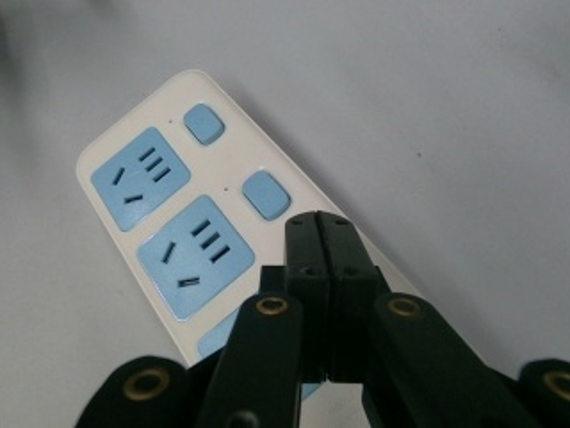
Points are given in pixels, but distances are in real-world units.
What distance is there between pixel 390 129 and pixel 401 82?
0.024m

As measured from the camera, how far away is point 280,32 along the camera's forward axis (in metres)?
0.200

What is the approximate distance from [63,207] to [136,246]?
0.079 meters

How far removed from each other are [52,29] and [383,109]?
21.8 cm

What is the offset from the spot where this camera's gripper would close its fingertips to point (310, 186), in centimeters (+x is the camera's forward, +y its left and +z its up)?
(2.3, -0.3, 1.6)

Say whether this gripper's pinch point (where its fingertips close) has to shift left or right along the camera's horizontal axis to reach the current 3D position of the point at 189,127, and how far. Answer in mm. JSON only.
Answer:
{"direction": "left", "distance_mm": 44}

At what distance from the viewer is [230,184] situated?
141 millimetres

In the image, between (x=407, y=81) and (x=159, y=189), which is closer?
(x=159, y=189)

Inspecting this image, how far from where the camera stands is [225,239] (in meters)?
0.134

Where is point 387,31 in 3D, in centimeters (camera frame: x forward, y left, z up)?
(18.6, -4.9, 8.7)

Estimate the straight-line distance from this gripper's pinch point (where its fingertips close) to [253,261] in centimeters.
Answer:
2.5

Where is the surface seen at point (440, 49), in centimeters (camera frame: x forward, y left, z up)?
(17.6, -7.0, 7.5)

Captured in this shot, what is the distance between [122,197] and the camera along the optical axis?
150mm

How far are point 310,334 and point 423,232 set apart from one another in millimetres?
90

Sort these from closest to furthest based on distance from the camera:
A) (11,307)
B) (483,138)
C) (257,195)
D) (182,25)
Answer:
(257,195) → (483,138) → (11,307) → (182,25)

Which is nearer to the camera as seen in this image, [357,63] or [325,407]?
[325,407]

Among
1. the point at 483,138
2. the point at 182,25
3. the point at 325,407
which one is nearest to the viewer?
the point at 325,407

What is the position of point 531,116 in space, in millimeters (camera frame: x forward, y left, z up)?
(156, -98, 39)

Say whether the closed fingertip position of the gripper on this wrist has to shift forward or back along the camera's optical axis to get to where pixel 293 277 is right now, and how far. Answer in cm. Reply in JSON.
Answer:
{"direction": "back", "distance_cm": 3.6}

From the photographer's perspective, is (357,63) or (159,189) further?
(357,63)

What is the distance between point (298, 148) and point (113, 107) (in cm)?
10.9

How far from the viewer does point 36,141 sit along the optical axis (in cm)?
21.2

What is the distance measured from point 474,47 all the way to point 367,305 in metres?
0.150

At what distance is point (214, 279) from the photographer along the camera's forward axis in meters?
0.130

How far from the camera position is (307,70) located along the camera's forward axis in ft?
0.616

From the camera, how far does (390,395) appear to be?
6.3 cm

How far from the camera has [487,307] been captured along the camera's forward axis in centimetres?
13.7
